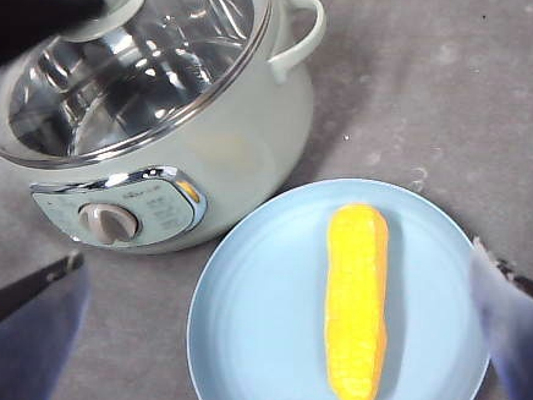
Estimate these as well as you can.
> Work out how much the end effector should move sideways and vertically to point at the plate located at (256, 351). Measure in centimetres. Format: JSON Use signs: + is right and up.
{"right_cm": -1.8, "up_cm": -18.4}
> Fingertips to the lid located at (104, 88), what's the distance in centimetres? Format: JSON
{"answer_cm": 41.0}
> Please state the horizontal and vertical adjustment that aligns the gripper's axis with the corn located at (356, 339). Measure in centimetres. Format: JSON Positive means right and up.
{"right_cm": 4.4, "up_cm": -14.5}
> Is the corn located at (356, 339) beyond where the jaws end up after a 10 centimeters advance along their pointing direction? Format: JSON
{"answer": true}
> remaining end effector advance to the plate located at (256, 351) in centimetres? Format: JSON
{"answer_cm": 18.8}
